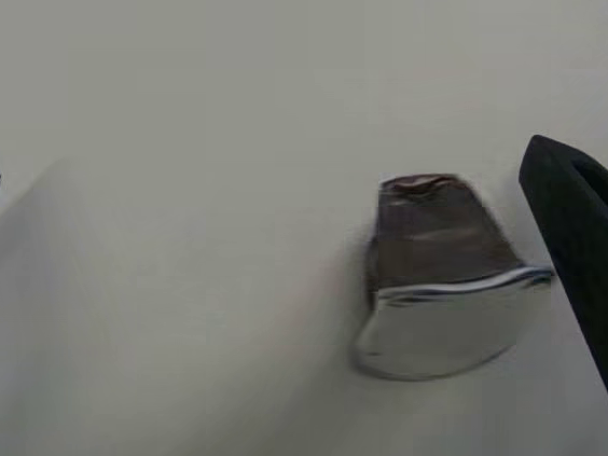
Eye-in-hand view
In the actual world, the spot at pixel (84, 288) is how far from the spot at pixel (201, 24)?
~6.6 centimeters.
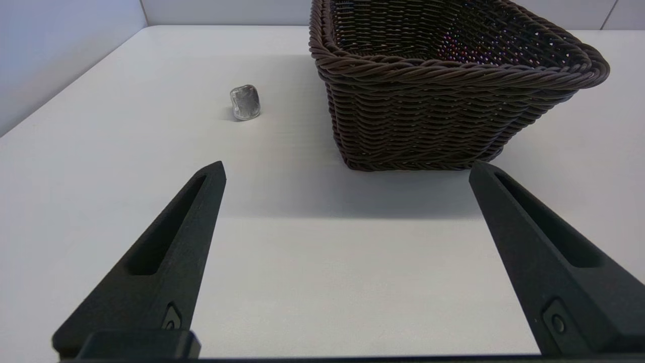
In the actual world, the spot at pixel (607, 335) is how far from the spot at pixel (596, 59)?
~23.0 centimeters.
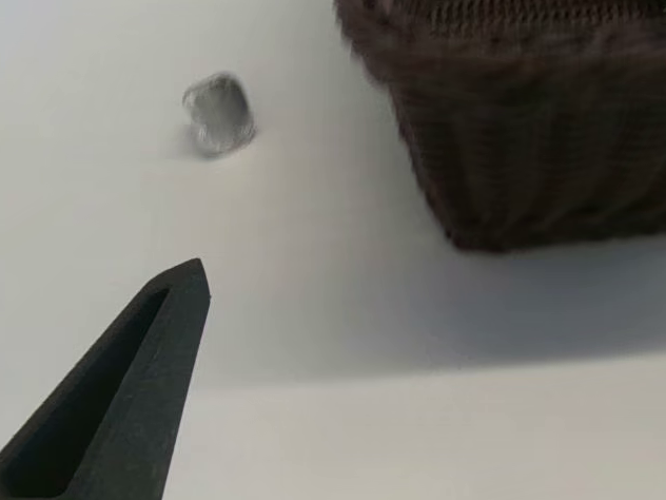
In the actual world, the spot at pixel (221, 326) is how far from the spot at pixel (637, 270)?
~16.3 centimeters.
